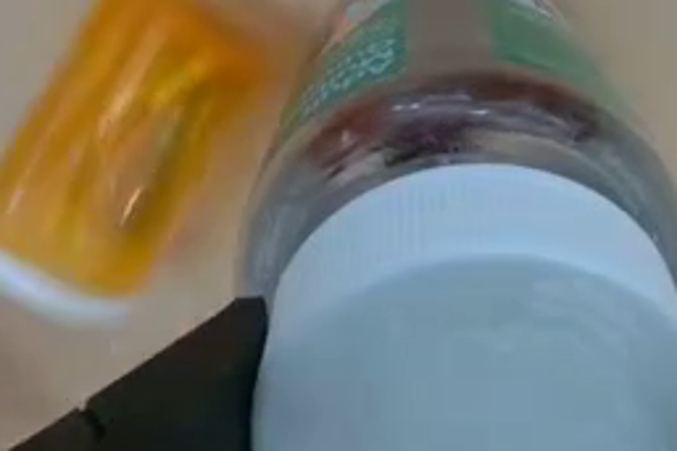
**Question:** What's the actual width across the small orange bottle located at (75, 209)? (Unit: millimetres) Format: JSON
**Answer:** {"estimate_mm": 37}

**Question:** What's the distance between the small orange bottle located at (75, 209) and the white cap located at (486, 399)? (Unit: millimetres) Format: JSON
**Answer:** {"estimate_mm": 123}

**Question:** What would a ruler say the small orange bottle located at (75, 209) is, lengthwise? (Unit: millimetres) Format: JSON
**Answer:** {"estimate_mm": 75}

